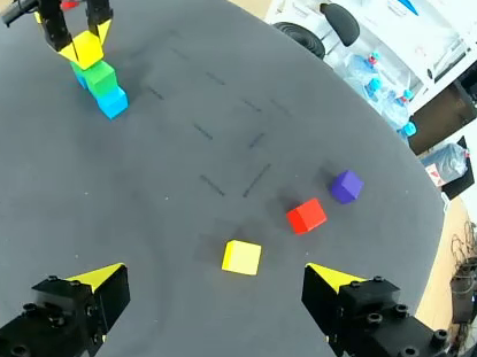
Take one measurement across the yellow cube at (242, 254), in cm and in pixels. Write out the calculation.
Physical size ≈ 3.1 cm
Edges: (238, 273), (245, 242)
Apparent size = √((245 - 238)² + (273 - 242)²) = 32 px
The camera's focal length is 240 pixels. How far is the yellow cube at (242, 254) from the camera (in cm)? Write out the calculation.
Depth = focal length × physical size / apparent size = 240 × 3.1 / 32 = 23.2 cm
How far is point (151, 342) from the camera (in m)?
0.211
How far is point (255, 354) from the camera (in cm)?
22.7
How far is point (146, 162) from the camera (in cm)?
27.5
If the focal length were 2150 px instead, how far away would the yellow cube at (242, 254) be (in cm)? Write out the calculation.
Depth = focal length × physical size / apparent size = 2150 × 3.1 / 32 = 208.3 cm
